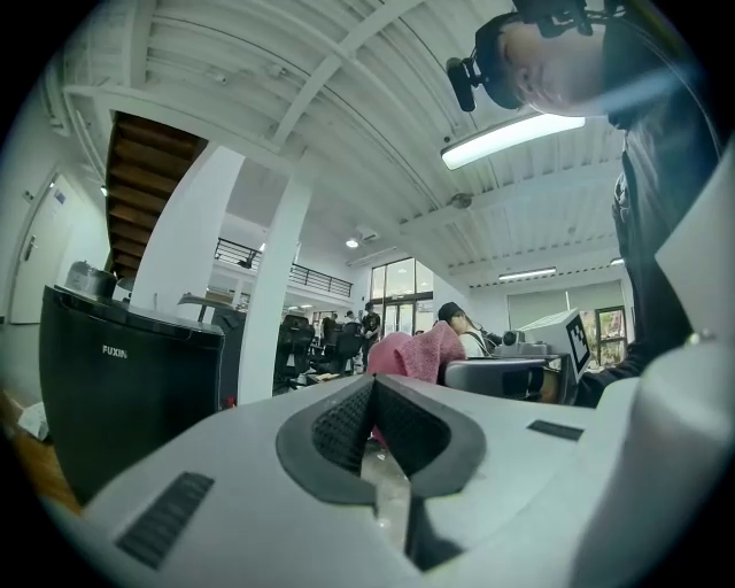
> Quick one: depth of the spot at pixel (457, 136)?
114.4cm
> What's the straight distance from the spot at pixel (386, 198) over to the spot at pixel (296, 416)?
236.1cm
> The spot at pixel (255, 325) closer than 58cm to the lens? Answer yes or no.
no
